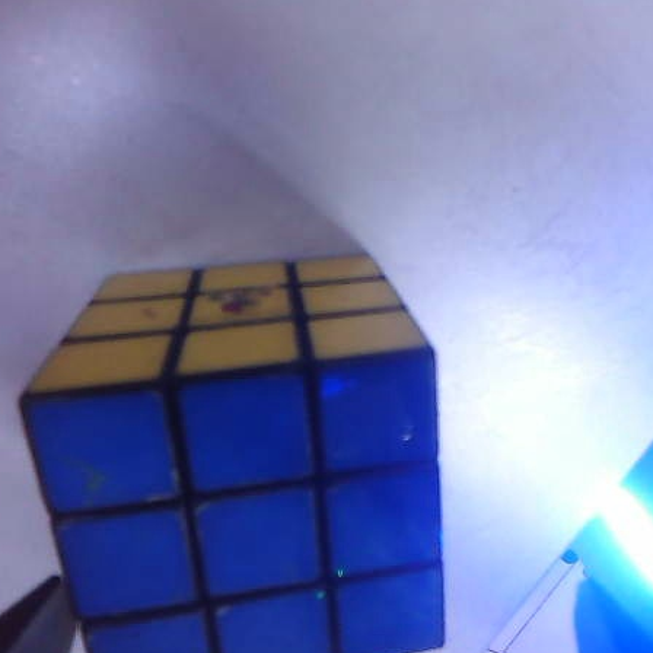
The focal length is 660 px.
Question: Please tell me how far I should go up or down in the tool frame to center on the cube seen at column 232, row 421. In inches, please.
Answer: up 0.8 inches

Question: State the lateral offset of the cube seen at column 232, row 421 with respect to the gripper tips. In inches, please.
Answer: left 0.5 inches

